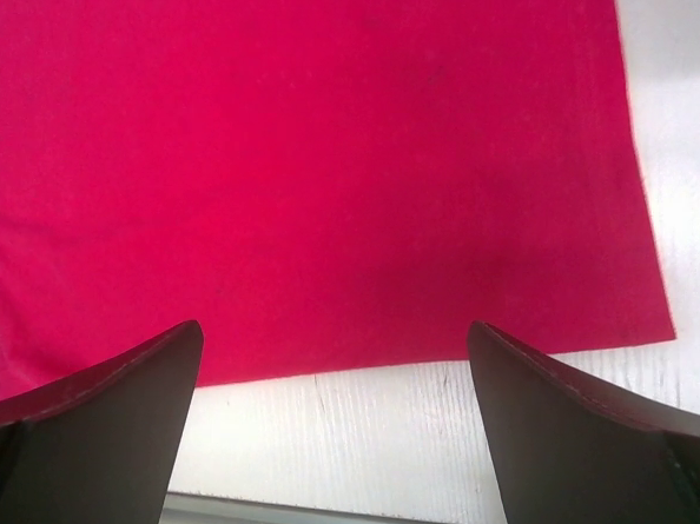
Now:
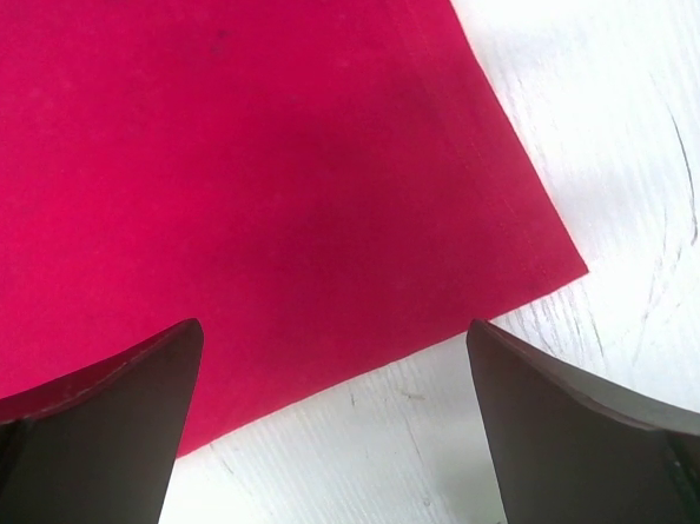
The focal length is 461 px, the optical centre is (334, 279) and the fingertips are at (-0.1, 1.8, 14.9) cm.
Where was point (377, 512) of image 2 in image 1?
[436, 485]
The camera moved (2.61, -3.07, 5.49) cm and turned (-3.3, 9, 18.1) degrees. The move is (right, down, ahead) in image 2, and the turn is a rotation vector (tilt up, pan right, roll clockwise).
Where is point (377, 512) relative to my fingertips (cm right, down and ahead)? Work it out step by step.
Same point in image 1: (436, 485)
Lens distortion: small
Corrected for the turn = (436, 485) rotated by (3.3, -9, -18.1) degrees = (413, 420)
Shift in y = 420 - 512 = -92 px
Pixels from centre = 420 - 279 = 141 px
Depth = (focal length * move down - pixels from centre * move ahead) / shift = (461 * (-3.07) - 141 * 5.49) / (-92) = (-1415.27 - 774.09) / (-92) = -2189.36 / (-92) = 23.8 cm
Right of the camera: about 2.2 cm
Down from the camera: about 12.2 cm
From the fingertips = (right, down, depth) - fingertips = (2.2, 12.2, 23.8) - (-0.1, 1.8, 14.9) = (2.3, 10.4, 8.9) cm
Between the fingers? no
